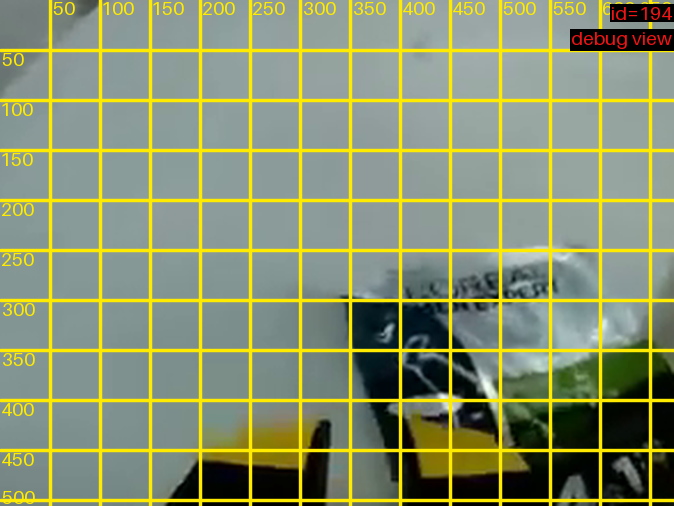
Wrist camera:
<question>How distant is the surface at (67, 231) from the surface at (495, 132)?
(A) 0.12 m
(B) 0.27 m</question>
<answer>(B)</answer>
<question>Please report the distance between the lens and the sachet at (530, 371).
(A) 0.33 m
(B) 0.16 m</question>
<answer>(B)</answer>
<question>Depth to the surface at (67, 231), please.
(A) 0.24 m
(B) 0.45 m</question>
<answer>(A)</answer>
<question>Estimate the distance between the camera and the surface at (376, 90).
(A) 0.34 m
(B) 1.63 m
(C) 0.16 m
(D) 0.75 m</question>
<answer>(A)</answer>
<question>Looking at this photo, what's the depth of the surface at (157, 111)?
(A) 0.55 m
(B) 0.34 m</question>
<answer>(B)</answer>
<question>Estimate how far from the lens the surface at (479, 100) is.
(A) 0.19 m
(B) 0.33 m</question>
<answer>(B)</answer>
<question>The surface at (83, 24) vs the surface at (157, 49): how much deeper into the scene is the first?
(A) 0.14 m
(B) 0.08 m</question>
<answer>(A)</answer>
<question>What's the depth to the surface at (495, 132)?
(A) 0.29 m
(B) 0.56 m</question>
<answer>(A)</answer>
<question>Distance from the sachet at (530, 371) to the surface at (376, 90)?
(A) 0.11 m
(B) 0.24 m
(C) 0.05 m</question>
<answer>(B)</answer>
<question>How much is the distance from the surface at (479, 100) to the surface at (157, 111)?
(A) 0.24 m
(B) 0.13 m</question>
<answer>(A)</answer>
